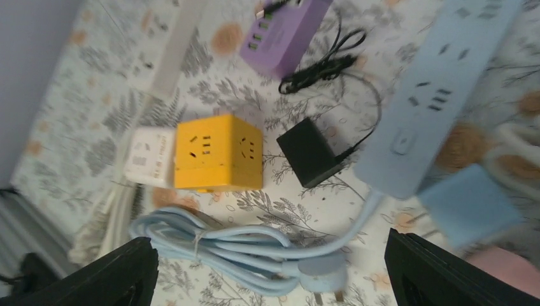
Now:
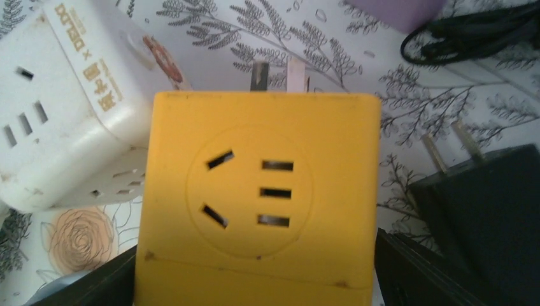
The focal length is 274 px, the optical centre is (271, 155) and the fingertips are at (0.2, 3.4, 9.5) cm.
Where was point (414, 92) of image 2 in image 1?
[287, 105]
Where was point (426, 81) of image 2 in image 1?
[291, 100]
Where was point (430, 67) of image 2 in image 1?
[292, 94]
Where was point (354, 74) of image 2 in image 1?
[264, 103]
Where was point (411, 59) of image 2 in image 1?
[282, 93]
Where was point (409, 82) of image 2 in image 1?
[284, 102]
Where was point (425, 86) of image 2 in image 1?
[291, 102]
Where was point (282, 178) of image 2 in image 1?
[207, 140]
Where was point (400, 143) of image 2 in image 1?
[283, 128]
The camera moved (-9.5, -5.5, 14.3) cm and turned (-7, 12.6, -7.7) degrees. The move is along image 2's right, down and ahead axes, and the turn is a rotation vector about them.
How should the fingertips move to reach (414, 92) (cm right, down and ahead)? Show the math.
Match in image 1: (287, 105)
Lens distortion: small
Corrected for the turn = (287, 105) rotated by (7, -12.6, 7.7) degrees = (235, 67)
Shift in x = 235 - 414 = -179 px
Pixels from centre = 235 - 271 = -36 px
Depth = (focal length * move right - pixels from centre * move ahead) / shift = (274 * (-9.5) - (-36) * 14.3) / (-179) = (-2603 - (-514.8)) / (-179) = -2088.2 / (-179) = 11.7 cm
Right of the camera = (x - centre x) * depth / focal length = (414 - 271) * 11.7 / 274 = 6.1 cm
Down from the camera = (y - centre y) * depth / focal length = (92 - 155) * 11.7 / 274 = -2.7 cm
From the fingertips = (right, down, depth) - fingertips = (6.1, -2.7, 11.7) - (0.2, 3.4, 9.5) = (5.9, -6.1, 2.2) cm
Between the fingers? no
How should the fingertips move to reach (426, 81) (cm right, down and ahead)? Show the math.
Match in image 1: (291, 100)
Lens distortion: small
Corrected for the turn = (291, 100) rotated by (7, -12.6, 7.7) degrees = (240, 63)
Shift in x = 240 - 426 = -186 px
Pixels from centre = 240 - 271 = -31 px
Depth = (focal length * move right - pixels from centre * move ahead) / shift = (274 * (-9.5) - (-31) * 14.3) / (-186) = (-2603 - (-443.3)) / (-186) = -2159.7 / (-186) = 11.6 cm
Right of the camera = (x - centre x) * depth / focal length = (426 - 271) * 11.6 / 274 = 6.6 cm
Down from the camera = (y - centre y) * depth / focal length = (81 - 155) * 11.6 / 274 = -3.1 cm
From the fingertips = (right, down, depth) - fingertips = (6.6, -3.1, 11.6) - (0.2, 3.4, 9.5) = (6.4, -6.5, 2.1) cm
Between the fingers? no
